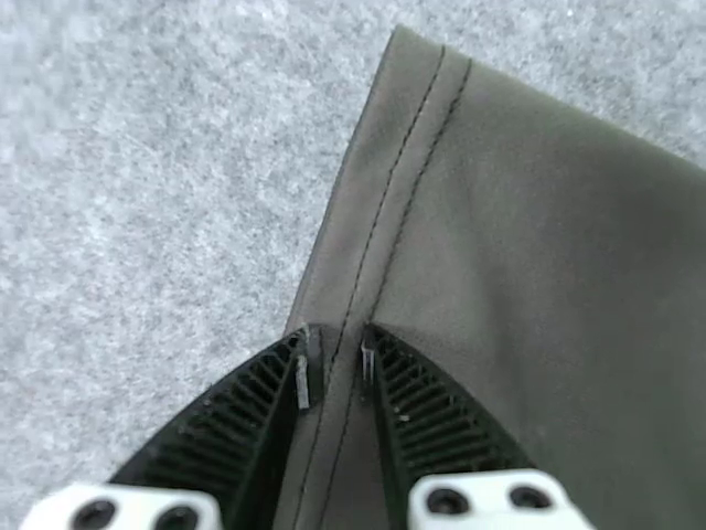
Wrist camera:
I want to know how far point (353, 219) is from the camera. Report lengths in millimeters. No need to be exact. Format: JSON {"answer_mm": 119}
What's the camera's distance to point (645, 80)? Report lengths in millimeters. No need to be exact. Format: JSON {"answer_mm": 121}
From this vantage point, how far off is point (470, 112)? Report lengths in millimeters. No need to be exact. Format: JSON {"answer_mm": 118}
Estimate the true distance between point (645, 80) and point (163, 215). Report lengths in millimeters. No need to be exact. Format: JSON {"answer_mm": 121}
